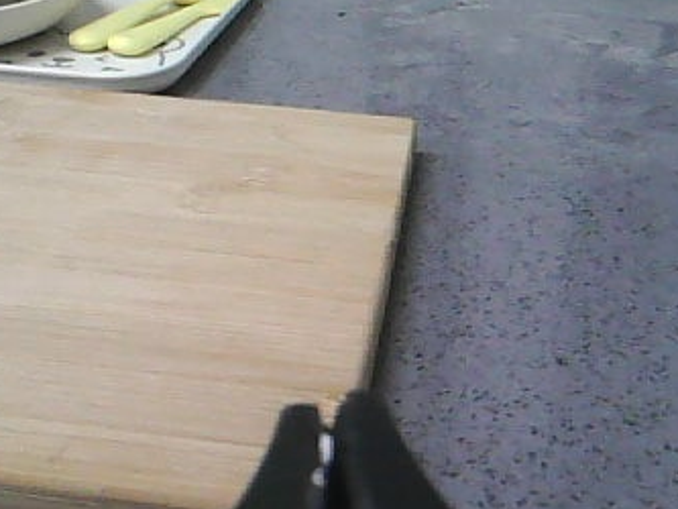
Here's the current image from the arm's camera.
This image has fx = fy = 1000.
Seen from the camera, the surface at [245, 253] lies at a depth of 12 in.
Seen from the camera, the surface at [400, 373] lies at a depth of 11 in.
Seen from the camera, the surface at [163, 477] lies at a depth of 9 in.
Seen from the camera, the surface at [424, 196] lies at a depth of 15 in.
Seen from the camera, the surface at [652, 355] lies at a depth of 12 in.
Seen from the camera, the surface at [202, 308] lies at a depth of 11 in.
